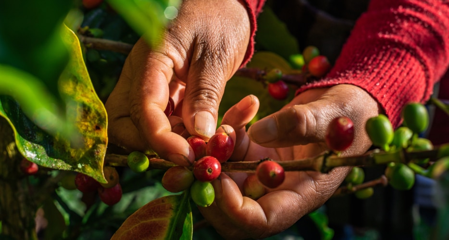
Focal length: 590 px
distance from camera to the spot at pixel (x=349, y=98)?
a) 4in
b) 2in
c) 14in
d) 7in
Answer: c
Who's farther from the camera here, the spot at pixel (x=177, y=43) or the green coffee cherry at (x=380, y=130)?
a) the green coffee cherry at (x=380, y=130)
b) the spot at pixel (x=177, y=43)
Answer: b
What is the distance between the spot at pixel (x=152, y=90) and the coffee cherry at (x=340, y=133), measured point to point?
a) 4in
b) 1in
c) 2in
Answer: a
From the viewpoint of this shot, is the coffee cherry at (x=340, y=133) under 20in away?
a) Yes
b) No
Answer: a
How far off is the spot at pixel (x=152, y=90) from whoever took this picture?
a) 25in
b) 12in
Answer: b
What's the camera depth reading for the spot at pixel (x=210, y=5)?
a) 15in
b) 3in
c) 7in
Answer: a
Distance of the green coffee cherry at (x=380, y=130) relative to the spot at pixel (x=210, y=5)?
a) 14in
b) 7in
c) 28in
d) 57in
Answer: b
